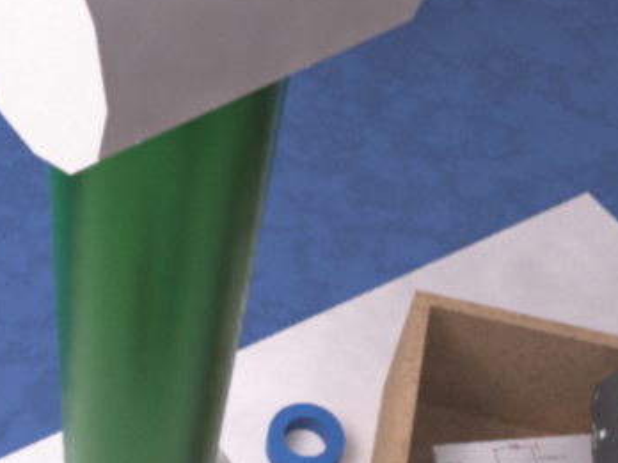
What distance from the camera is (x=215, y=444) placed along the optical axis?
46.2 cm

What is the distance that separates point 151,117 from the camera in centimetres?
24.5

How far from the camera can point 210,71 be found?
244 millimetres

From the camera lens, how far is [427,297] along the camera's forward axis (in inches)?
29.24

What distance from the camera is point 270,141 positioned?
0.313 metres

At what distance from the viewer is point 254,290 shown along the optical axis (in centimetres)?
169.9

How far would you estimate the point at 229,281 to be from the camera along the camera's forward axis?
35.0 cm

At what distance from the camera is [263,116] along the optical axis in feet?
0.967

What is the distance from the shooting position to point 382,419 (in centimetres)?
77.2
